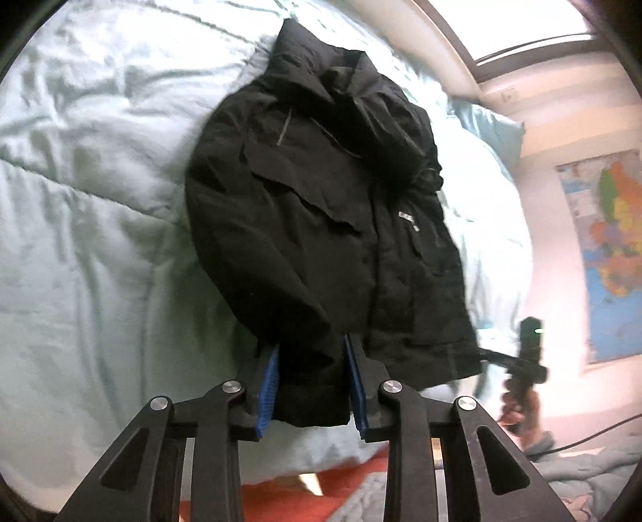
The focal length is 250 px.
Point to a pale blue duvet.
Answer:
(88, 241)

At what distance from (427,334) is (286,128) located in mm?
330

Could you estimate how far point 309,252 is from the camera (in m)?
0.22

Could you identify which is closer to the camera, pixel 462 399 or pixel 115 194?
pixel 462 399

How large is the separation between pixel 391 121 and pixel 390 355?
0.31 metres

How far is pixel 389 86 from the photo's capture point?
328 mm

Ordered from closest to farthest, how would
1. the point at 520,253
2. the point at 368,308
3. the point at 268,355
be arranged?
the point at 268,355 < the point at 368,308 < the point at 520,253

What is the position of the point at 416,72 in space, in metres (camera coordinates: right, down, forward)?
(0.376, -0.760, 0.653)

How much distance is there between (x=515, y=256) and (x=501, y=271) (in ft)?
0.35

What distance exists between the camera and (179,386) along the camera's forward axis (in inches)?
5.44

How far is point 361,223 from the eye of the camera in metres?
0.29

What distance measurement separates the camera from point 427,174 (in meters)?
0.43

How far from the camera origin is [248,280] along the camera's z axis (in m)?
0.12

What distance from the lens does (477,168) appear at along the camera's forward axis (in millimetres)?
736

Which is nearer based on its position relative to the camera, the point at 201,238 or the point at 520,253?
the point at 201,238

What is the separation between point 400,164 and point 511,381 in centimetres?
42.2

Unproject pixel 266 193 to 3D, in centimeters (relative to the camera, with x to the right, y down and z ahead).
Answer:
(-4.4, -7.0, 20.6)

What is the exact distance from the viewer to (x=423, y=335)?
0.33 meters
